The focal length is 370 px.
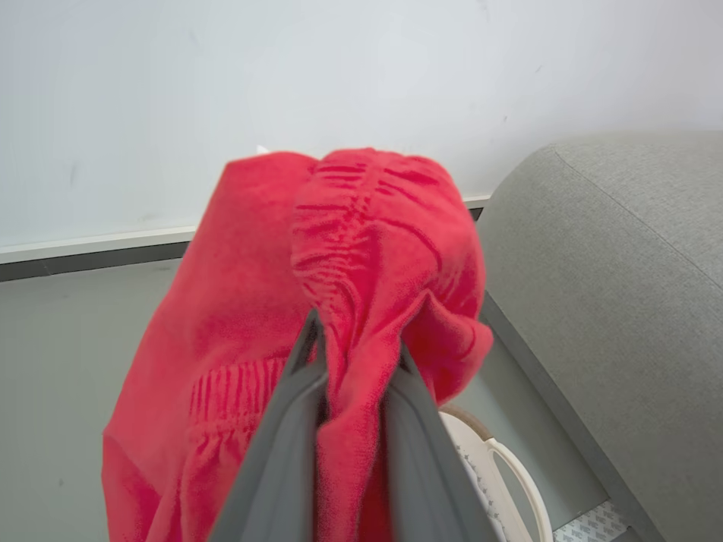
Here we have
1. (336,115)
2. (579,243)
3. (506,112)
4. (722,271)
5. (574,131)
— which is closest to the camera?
(722,271)

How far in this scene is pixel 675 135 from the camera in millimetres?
537

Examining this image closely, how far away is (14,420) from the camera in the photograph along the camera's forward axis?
450 mm

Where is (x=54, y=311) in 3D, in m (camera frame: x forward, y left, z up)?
(0.577, 0.511, -0.067)

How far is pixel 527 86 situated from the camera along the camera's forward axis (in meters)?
0.720

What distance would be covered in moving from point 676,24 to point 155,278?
110.5 centimetres

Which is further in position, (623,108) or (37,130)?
(623,108)

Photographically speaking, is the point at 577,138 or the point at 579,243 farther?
the point at 577,138

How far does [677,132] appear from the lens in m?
0.549

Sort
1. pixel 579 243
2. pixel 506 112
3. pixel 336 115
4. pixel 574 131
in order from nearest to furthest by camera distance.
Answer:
pixel 579 243, pixel 336 115, pixel 506 112, pixel 574 131

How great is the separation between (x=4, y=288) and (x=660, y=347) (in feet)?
3.103

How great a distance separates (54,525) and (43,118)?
0.515 meters

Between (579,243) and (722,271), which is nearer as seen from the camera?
(722,271)

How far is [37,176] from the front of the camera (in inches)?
20.27

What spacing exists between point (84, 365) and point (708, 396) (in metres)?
0.764

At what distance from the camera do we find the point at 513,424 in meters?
0.567

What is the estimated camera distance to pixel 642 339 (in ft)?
1.313

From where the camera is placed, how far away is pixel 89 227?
599mm

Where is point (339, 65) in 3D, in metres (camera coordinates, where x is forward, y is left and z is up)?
(0.573, 0.034, 0.313)

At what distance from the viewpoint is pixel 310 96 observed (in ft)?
1.927

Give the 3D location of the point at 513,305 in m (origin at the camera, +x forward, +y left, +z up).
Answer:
(0.566, -0.227, -0.052)

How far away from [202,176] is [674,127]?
3.677ft

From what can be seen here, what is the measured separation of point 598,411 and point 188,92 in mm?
689
